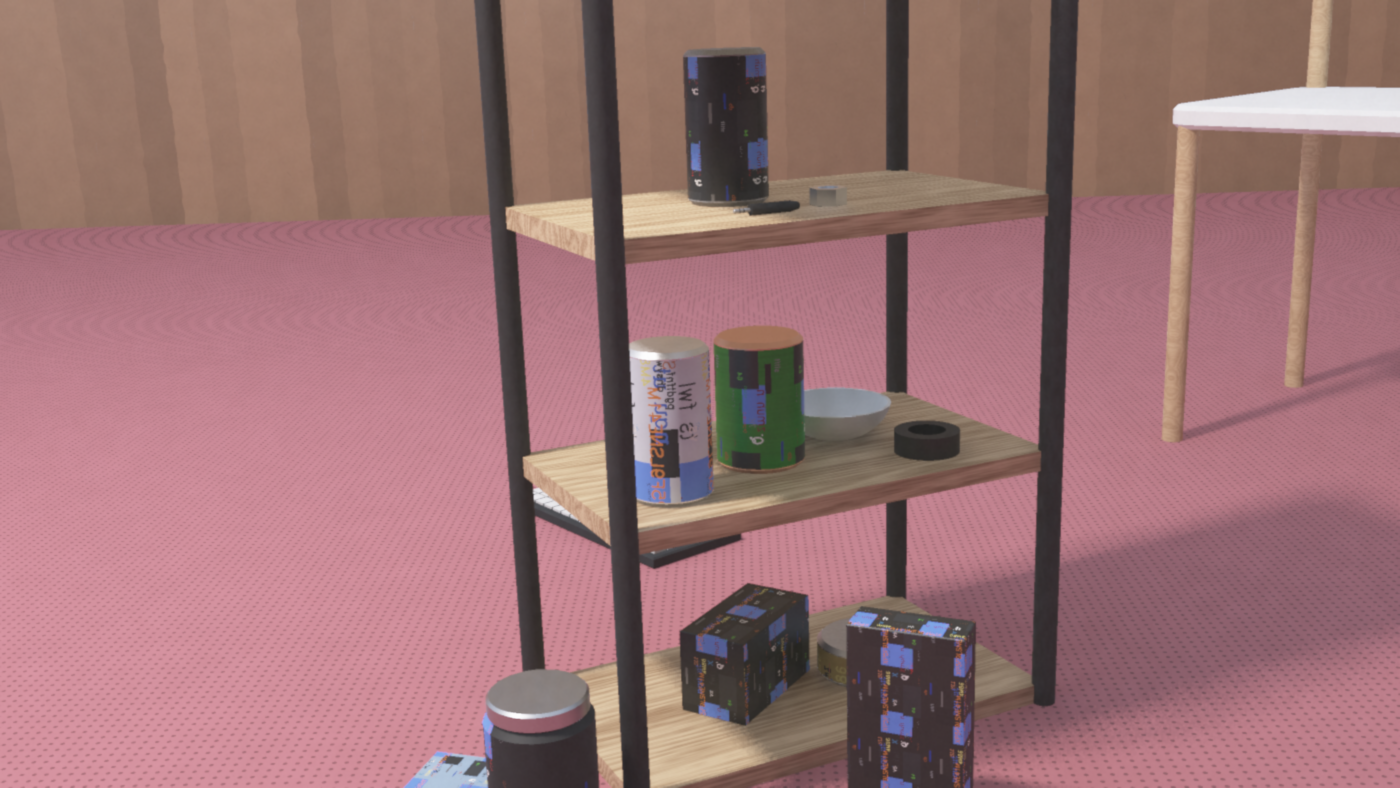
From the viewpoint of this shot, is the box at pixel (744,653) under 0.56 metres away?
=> no
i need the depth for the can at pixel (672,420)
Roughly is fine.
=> about 1.1 metres
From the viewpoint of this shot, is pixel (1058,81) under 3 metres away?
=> yes
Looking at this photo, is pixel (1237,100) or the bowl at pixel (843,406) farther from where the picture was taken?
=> pixel (1237,100)
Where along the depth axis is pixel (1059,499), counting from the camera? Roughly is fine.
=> about 1.2 metres
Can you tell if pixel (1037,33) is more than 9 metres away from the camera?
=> no
